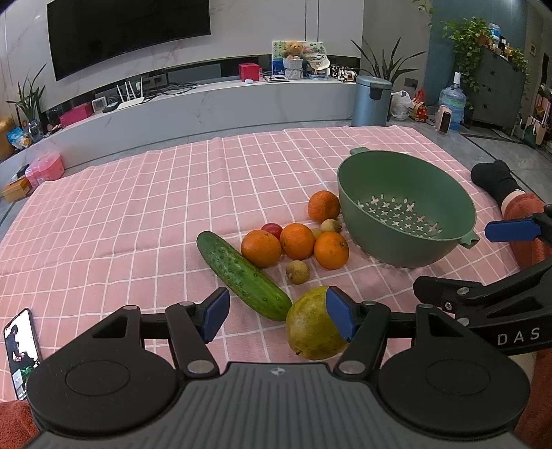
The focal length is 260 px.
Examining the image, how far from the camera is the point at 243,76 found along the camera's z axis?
160.8 centimetres

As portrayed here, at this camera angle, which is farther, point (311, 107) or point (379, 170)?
point (311, 107)

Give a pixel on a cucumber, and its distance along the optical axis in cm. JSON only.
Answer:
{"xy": [243, 275], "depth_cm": 25.8}

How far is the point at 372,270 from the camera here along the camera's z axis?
0.302 m

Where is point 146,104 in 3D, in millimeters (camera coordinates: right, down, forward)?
(-879, -839, 1401)

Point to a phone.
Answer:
(19, 348)

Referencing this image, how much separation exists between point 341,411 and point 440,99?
2.715m

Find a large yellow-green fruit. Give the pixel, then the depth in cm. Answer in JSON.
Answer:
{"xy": [310, 326], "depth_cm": 19.7}

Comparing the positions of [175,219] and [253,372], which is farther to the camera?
[175,219]

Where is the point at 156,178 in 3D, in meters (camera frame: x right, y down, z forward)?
(-0.245, -0.104, 0.469)

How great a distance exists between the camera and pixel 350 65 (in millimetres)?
1757

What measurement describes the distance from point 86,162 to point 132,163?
154.5cm

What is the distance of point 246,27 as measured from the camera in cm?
140.8

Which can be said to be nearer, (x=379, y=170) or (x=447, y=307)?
(x=447, y=307)

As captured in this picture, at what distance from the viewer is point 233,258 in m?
0.274

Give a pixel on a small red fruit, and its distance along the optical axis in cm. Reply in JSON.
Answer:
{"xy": [272, 228], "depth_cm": 32.6}

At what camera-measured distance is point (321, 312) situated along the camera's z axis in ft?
0.655

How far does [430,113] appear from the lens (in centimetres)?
212.7

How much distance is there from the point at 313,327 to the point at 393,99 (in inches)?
88.00

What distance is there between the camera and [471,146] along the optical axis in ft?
5.447

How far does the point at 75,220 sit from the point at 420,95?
2.554 metres

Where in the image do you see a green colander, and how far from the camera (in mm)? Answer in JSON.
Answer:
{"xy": [407, 193], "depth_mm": 384}
